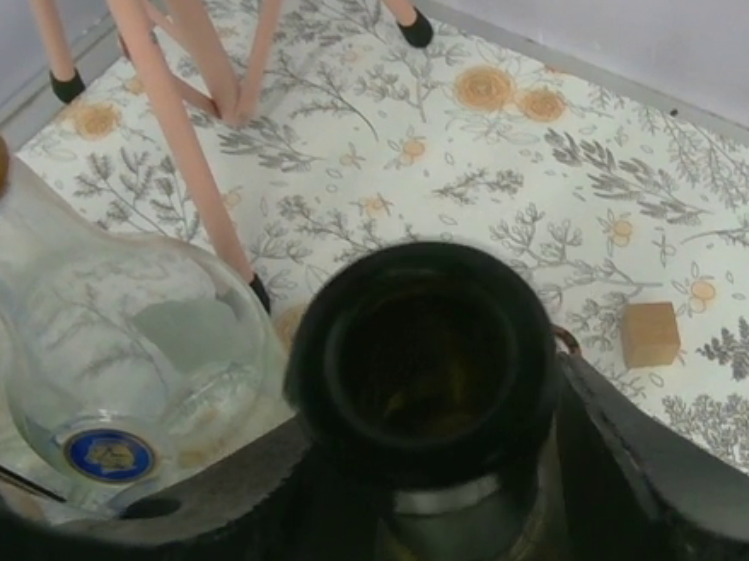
What forward distance along the gripper's pointing direction separates the fingertips from the bottle @ (144,358)?
4.3 cm

left/right distance from the fingertips to the bottle @ (144,358)
Left 9.9 cm

